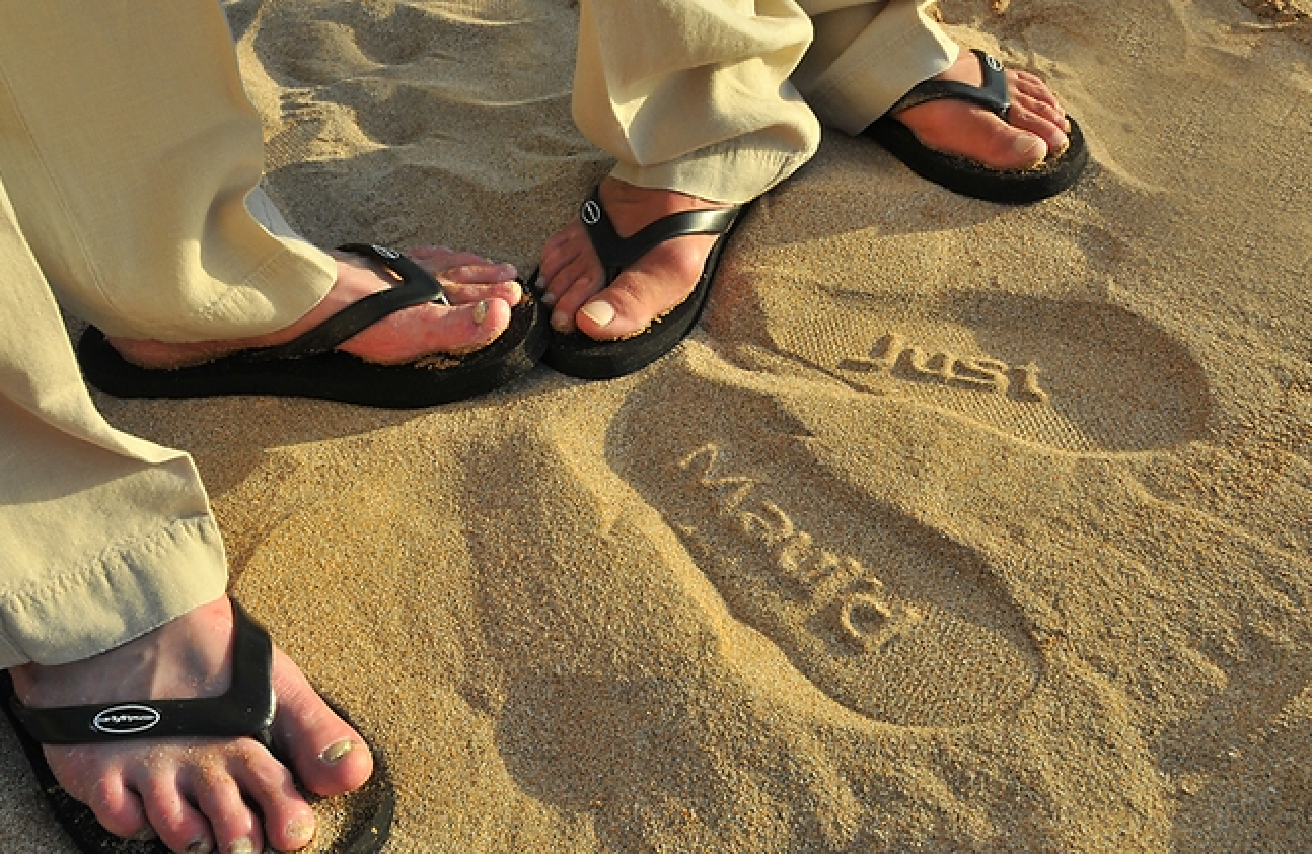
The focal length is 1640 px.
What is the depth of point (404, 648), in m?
0.815
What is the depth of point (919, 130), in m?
1.090
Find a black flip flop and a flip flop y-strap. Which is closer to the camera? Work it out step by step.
Black flip flop: at (337, 366), depth ≈ 92.5 cm
Flip flop y-strap: at (173, 713), depth ≈ 76.0 cm
Comparison: 76.0 < 92.5
Answer: flip flop y-strap
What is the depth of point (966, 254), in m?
1.011
